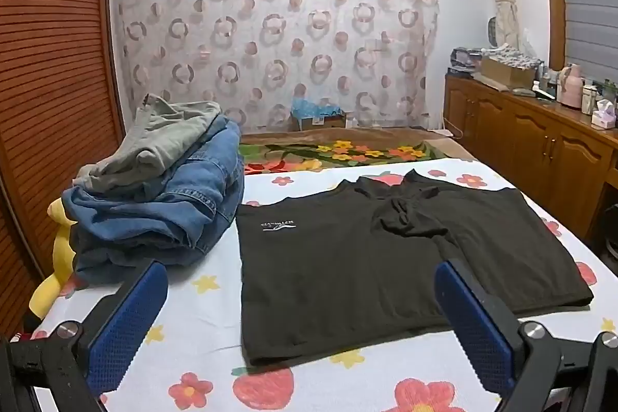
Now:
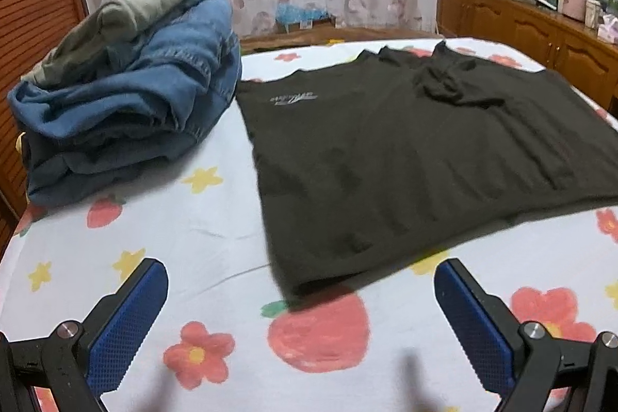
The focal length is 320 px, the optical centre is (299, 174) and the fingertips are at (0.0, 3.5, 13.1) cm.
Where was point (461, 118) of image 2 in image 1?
[404, 249]
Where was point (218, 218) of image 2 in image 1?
[213, 313]
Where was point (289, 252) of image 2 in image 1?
[252, 340]
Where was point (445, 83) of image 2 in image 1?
[400, 216]
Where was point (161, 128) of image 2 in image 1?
[179, 245]
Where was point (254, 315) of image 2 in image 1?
[227, 373]
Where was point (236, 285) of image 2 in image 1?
[219, 355]
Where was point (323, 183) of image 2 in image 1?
[284, 298]
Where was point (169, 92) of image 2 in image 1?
[186, 224]
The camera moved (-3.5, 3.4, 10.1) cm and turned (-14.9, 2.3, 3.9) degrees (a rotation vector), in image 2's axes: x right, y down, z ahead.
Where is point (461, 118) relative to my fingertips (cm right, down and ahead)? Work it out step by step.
Match in image 1: (404, 249)
Lens distortion: too large to triangulate
Depth by eye: about 24.8 cm
Right of the camera: about 14.1 cm
Down from the camera: about -4.9 cm
From the fingertips = (right, down, depth) - fingertips = (14.1, -4.9, 24.8) - (0.0, 3.5, 13.1) = (14.1, -8.4, 11.7) cm
Between the fingers? no
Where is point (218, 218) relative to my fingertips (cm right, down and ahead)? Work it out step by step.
Match in image 1: (213, 313)
Lens distortion: too large to triangulate
Depth by eye: about 19.2 cm
Right of the camera: about -5.0 cm
Down from the camera: about 2.7 cm
From the fingertips = (right, down, depth) - fingertips = (-5.0, 2.7, 19.2) - (0.0, 3.5, 13.1) = (-5.0, -0.8, 6.1) cm
Between the fingers? no
